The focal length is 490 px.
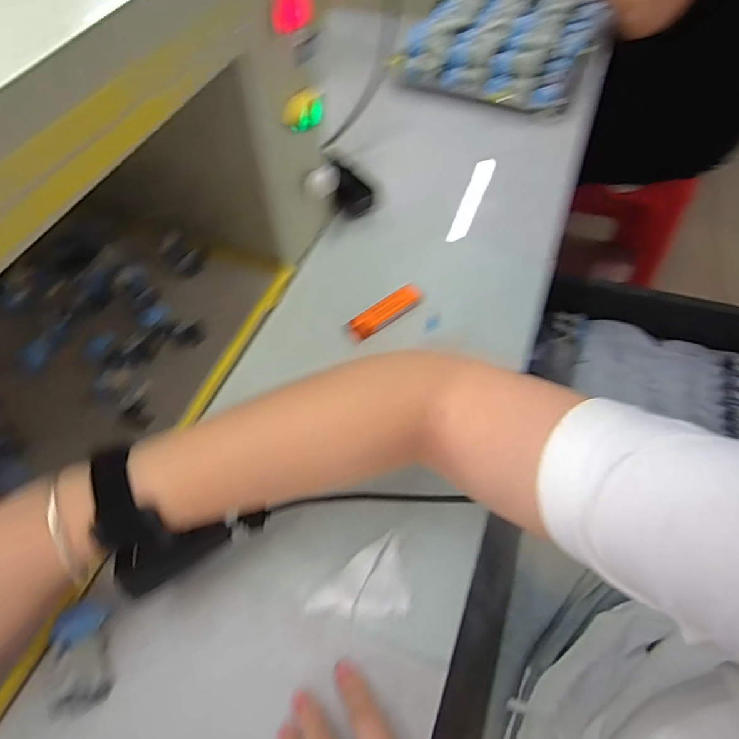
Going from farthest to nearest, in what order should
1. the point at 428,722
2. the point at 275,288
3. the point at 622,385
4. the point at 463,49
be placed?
the point at 622,385 → the point at 463,49 → the point at 275,288 → the point at 428,722

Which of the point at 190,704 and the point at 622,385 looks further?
the point at 622,385

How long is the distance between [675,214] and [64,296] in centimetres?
111.6

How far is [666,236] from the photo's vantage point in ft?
3.54

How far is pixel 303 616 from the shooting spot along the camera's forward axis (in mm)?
337

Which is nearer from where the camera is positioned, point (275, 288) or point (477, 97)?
point (275, 288)

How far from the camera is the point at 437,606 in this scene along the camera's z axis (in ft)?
1.12

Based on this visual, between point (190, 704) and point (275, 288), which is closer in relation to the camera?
point (190, 704)

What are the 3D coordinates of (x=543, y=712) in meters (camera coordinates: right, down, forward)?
(0.146, 0.288, 0.411)

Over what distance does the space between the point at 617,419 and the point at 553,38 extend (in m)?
0.69

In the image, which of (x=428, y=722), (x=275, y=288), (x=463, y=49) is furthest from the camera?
(x=463, y=49)

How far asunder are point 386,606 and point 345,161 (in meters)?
0.48

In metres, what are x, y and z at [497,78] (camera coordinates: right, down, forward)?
(0.171, -0.389, 0.659)

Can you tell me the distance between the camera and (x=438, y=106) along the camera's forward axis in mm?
678

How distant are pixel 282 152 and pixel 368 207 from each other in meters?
0.15

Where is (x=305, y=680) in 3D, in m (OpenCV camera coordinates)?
(-0.042, 0.201, 0.317)

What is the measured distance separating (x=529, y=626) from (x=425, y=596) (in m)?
0.19

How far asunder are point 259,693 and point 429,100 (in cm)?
70.6

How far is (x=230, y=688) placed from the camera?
1.081 feet

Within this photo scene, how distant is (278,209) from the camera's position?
0.46 m

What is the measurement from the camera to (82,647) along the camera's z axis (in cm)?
32.7

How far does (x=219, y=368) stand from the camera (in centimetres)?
44.9

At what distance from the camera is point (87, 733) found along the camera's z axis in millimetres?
306
